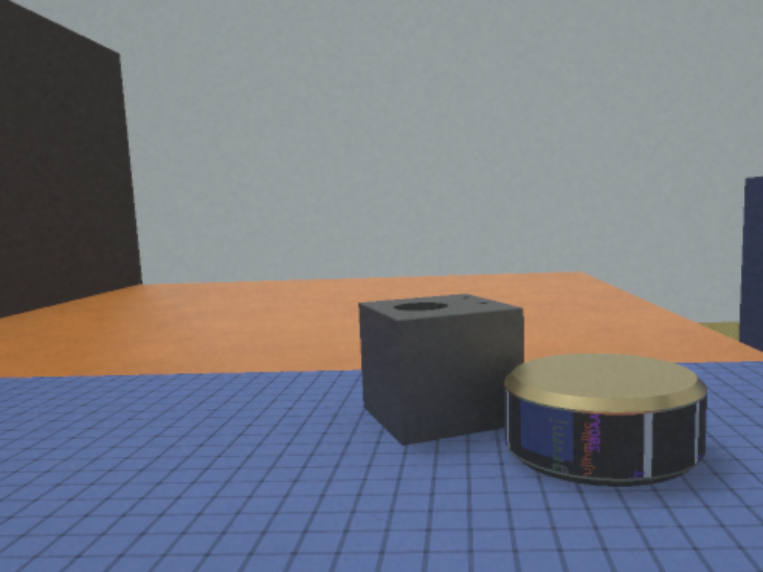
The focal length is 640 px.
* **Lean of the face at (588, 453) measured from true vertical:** 0°
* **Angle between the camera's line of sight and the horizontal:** 6°
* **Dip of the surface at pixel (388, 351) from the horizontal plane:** 90°
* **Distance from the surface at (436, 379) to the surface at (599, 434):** 9 cm
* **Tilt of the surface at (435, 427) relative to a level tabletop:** 90°
